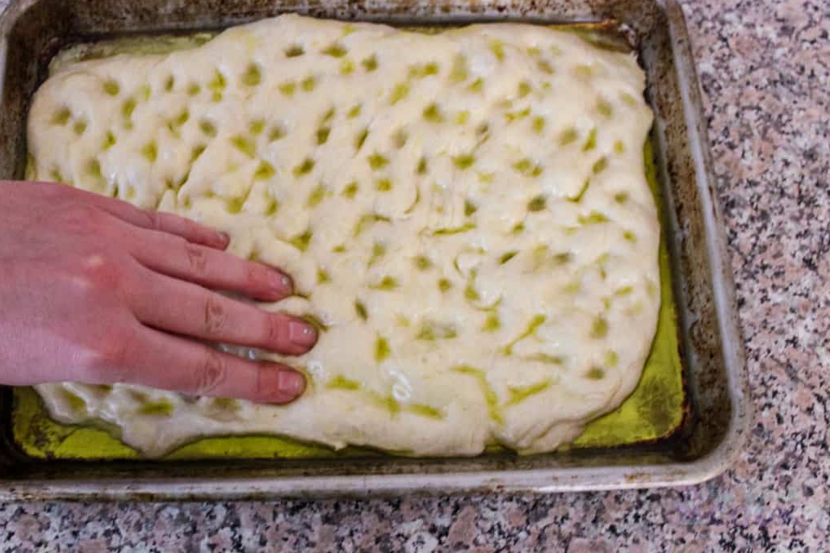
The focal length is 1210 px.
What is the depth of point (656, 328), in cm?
51.3
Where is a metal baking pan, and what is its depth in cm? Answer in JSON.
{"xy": [379, 3], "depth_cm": 57.4}
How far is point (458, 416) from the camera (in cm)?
49.3
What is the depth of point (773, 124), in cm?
57.0
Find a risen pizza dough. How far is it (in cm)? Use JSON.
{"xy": [387, 223], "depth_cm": 52.1}
